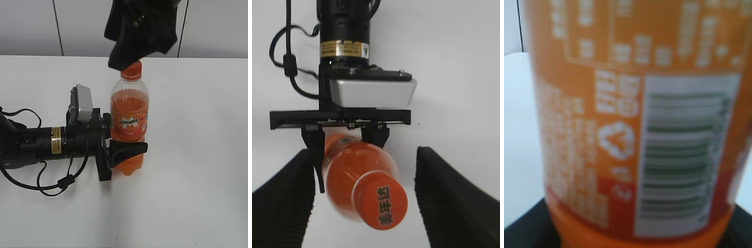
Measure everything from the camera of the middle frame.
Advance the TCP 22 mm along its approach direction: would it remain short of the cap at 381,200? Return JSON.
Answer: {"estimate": false}
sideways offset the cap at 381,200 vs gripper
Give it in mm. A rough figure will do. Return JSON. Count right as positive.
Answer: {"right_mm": 8}
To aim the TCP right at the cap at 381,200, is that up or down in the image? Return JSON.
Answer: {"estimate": "down"}
